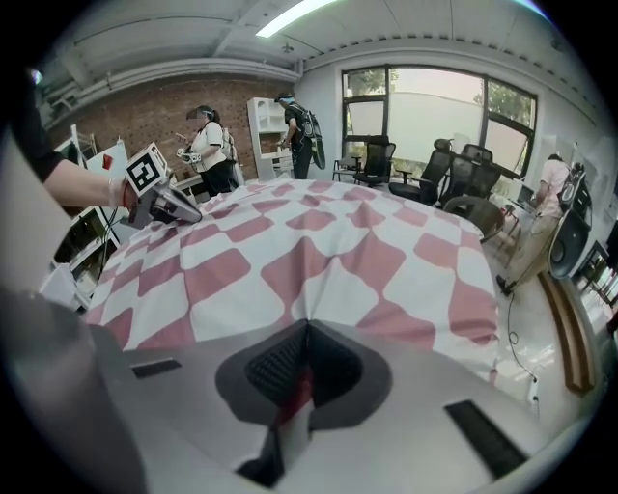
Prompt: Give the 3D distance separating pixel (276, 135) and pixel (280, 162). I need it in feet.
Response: 3.3 feet

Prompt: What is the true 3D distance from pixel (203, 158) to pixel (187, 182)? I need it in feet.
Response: 2.2 feet

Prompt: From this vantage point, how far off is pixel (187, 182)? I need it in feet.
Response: 5.2 feet

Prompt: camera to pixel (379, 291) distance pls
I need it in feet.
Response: 0.4 feet

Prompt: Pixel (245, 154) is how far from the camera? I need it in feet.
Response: 8.0 feet

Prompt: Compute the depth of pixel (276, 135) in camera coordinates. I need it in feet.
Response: 8.5 feet

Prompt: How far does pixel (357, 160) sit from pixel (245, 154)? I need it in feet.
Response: 7.0 feet

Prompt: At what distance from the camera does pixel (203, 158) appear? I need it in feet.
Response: 4.0 feet

